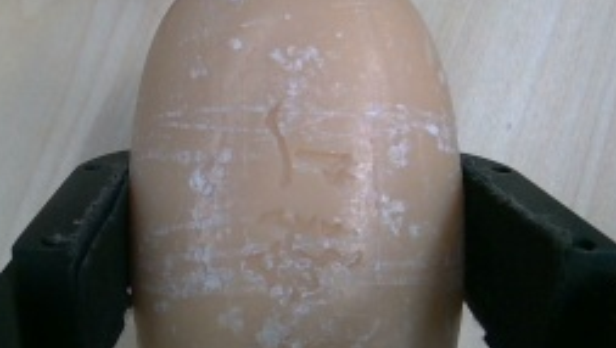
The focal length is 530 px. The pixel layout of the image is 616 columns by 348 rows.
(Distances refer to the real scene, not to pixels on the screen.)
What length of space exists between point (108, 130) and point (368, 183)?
0.094 meters

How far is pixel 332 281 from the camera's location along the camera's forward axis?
7.3 cm

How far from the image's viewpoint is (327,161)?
75mm

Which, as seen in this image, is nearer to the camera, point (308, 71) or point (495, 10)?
point (308, 71)

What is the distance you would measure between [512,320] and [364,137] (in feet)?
0.113

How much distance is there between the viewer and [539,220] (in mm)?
77

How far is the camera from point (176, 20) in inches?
3.30

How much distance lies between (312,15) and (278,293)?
41mm

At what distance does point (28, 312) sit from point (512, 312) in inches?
2.65

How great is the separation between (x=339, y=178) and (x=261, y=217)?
0.012m

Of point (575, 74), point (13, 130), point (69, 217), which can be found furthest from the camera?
point (575, 74)

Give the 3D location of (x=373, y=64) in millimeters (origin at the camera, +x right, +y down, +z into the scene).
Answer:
(9, -16, 80)

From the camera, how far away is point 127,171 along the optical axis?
0.278ft

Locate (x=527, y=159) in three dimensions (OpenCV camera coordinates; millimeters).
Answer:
(60, -4, 156)

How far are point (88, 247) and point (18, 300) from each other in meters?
0.011

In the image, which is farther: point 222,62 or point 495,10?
point 495,10

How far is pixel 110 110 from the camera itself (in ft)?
0.471

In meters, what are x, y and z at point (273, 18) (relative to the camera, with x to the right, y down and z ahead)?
(-0.005, -0.023, 0.079)

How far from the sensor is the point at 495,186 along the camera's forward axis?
3.41 inches

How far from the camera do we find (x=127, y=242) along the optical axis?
8.3 cm

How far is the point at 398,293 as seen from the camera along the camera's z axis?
0.077 m

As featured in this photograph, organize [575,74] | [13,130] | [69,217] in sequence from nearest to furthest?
1. [69,217]
2. [13,130]
3. [575,74]

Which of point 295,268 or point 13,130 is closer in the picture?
point 295,268
